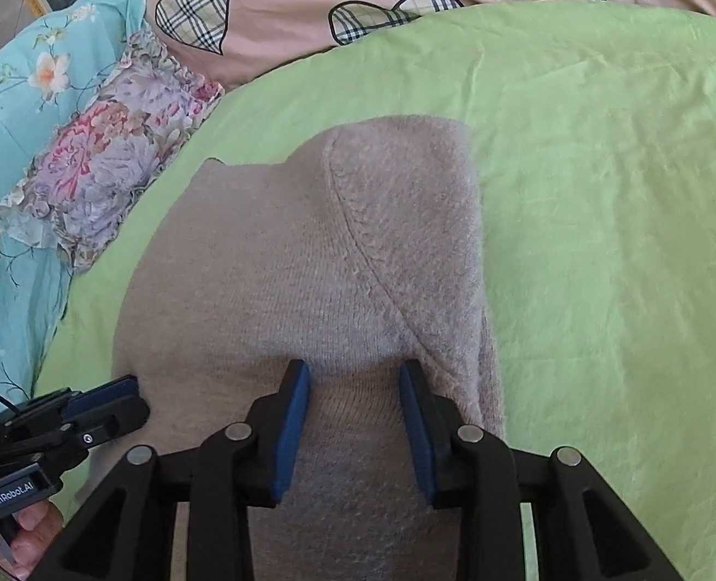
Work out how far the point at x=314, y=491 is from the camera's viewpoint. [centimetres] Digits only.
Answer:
9.8
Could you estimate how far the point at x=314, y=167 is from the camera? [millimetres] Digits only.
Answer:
178
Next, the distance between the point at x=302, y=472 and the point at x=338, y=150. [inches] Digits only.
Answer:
6.2
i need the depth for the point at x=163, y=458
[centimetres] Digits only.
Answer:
7.0
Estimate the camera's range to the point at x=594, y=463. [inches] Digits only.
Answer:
3.8
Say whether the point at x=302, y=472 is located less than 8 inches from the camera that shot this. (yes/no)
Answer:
Yes.
